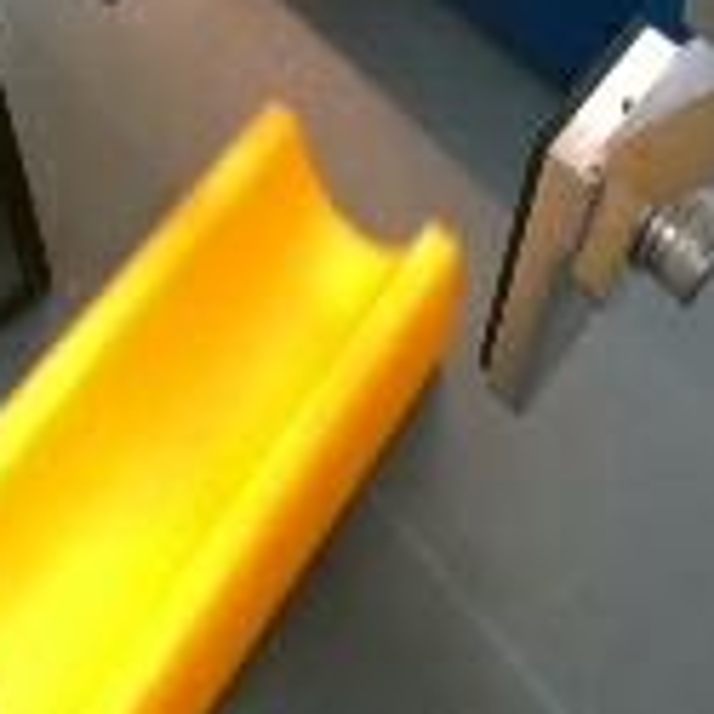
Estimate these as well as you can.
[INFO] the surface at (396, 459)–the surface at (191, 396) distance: 43 mm
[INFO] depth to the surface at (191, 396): 167 mm
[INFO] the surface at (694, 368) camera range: 195 mm
